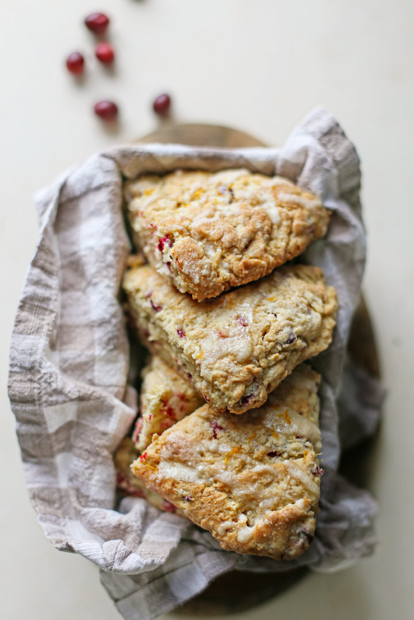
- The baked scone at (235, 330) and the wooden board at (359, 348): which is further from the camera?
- The wooden board
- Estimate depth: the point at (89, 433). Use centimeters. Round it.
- Around 44 cm
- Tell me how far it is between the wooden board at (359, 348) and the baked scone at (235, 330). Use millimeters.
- Around 158 mm
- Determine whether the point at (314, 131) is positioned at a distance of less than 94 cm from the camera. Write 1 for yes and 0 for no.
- 1
